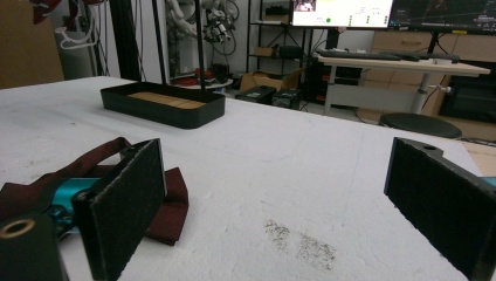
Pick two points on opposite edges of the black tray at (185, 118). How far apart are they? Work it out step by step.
Physical size ≈ 20.2 cm
Opposite edges: (101, 94), (222, 114)
Size in the image = sqrt((222 - 101)^2 + (114 - 94)^2) = 123 px
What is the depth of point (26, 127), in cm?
34.1
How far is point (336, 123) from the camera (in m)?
0.403
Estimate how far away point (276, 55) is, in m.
3.054
